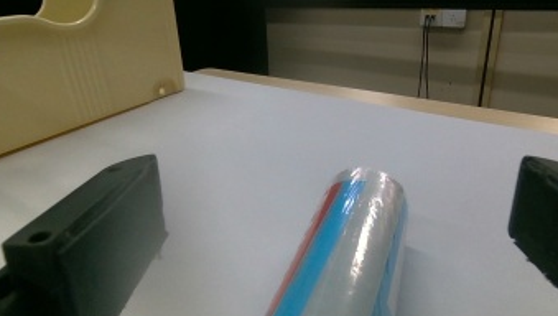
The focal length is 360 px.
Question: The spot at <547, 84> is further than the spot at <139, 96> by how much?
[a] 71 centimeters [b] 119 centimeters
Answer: [a]

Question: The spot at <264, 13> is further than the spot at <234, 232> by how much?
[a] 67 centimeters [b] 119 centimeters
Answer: [b]

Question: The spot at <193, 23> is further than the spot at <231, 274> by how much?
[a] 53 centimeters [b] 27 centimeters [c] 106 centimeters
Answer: [c]

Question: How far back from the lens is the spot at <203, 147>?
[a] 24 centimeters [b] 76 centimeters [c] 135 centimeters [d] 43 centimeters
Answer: [d]

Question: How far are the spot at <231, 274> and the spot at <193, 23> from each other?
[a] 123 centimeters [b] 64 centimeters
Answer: [a]

